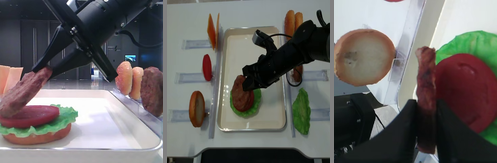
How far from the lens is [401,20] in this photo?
0.280m

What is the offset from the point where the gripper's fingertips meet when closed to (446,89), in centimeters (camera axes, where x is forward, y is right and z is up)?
(5.1, 2.5, 1.2)

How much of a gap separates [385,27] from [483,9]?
0.655 feet

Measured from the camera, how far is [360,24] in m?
0.395

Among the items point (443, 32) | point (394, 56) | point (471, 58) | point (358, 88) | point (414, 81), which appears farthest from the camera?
point (358, 88)

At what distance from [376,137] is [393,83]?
0.223m

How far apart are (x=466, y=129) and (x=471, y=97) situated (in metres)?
0.080

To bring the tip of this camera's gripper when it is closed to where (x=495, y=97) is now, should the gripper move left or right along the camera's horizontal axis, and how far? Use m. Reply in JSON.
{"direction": "right", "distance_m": 0.059}

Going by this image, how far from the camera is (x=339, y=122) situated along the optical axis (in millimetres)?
389

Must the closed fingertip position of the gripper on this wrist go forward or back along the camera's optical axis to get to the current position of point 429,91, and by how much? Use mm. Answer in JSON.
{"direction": "back", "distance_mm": 18}

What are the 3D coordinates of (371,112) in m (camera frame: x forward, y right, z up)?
(0.409, -0.105, -0.073)

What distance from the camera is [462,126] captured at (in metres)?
0.081

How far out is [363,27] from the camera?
0.380 meters

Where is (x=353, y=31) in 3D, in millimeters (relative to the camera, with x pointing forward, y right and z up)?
(235, -86, 69)

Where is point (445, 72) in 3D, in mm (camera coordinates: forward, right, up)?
(172, 32, 9)

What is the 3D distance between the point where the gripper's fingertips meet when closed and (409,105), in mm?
21

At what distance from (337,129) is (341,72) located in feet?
0.637

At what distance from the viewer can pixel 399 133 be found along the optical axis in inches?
2.95

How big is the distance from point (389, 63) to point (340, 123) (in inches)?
7.95

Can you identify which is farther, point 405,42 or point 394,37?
point 394,37

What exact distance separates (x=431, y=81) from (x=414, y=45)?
0.423 feet

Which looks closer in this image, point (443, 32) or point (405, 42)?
point (443, 32)

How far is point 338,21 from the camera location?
1.668 feet

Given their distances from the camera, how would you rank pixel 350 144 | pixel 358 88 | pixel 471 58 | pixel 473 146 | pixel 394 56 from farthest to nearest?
pixel 358 88
pixel 350 144
pixel 394 56
pixel 471 58
pixel 473 146

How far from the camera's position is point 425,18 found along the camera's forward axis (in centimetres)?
21.1

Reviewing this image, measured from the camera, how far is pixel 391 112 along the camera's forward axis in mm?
2092

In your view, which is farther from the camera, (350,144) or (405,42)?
(350,144)
